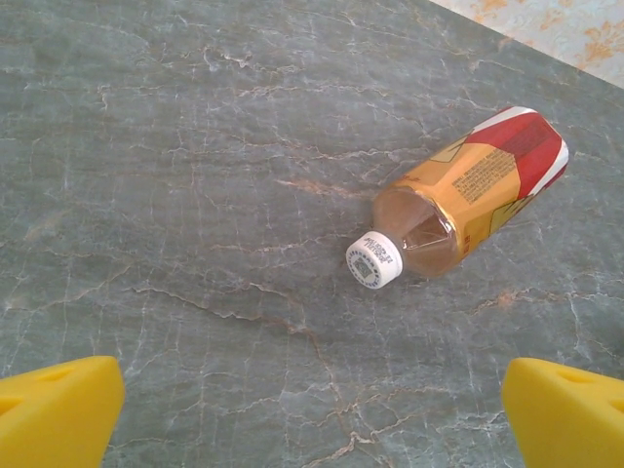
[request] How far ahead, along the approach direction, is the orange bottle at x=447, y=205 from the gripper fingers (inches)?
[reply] 5.3 in
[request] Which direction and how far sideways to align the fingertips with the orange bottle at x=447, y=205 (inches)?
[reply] right: 3.0 in
